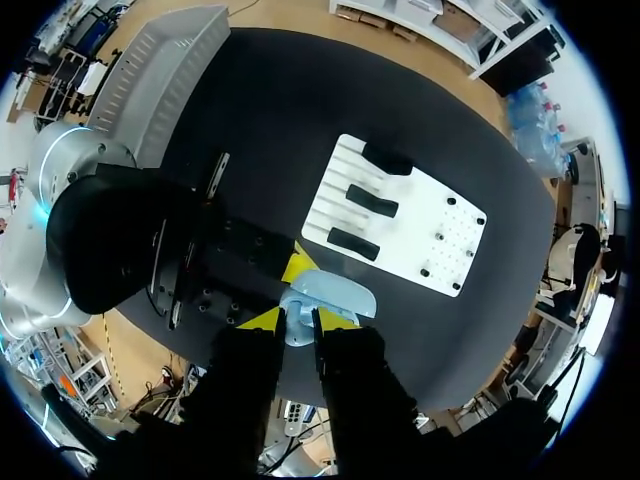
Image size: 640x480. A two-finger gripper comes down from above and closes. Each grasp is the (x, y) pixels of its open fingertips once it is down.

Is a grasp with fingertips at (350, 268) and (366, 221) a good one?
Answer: Yes

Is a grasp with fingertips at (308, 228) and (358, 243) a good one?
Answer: No

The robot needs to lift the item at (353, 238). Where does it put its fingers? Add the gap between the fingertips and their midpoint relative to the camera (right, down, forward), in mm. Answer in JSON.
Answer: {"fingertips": [[343, 255], [356, 227]], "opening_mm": 42, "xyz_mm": [57, 11, 278]}

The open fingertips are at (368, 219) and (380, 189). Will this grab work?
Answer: Yes

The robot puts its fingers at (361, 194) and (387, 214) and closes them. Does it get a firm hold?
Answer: No

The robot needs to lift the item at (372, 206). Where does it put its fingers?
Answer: [[362, 216], [373, 187]]

